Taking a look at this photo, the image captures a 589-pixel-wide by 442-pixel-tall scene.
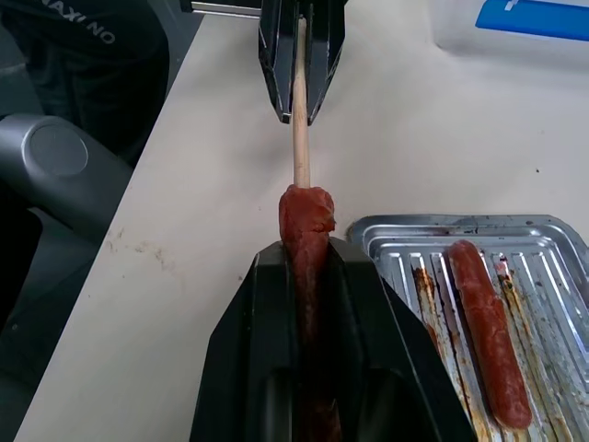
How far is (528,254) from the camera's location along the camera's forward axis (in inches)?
8.12

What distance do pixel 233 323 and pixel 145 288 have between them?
0.131 meters

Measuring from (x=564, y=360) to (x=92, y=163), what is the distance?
1.364ft

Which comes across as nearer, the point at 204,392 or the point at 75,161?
the point at 204,392

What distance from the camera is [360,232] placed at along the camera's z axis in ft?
0.658

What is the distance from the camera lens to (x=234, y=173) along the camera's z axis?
221mm

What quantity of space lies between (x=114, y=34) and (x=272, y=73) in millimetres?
511

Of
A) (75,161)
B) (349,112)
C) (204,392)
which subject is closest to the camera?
(204,392)

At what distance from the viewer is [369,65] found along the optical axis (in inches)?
11.23

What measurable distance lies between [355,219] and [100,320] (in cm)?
14.2

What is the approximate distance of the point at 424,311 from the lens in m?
0.184

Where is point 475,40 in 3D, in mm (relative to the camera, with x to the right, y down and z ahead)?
(150, -143, 289)

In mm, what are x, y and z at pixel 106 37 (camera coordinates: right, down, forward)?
(-262, -261, 518)

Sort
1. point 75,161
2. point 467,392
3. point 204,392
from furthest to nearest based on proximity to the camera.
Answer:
point 75,161 → point 467,392 → point 204,392

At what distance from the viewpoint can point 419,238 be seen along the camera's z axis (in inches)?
8.09

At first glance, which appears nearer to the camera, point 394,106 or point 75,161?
point 394,106

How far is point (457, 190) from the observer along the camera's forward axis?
23.0 cm

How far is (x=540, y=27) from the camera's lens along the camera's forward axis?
0.271m

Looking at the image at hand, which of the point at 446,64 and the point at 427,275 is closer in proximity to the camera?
the point at 427,275

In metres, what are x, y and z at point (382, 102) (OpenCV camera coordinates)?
(0.069, -0.085, 0.265)

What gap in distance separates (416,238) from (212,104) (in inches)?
6.18

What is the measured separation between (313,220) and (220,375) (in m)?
0.040

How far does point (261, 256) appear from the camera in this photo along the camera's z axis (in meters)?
0.080
